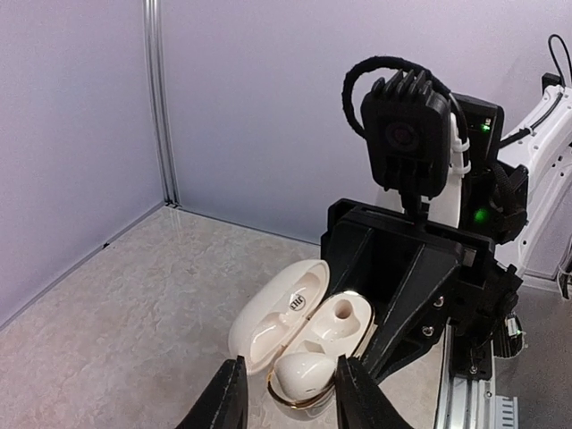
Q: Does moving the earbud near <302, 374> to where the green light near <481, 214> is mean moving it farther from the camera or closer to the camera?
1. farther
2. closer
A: 1.
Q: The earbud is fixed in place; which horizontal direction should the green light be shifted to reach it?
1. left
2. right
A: 1.
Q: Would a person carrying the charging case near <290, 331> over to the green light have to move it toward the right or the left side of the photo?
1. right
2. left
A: 1.
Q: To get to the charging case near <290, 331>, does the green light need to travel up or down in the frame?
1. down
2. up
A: 1.
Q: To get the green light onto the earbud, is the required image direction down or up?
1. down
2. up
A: 1.
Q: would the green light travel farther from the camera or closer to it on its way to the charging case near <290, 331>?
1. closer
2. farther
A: 1.
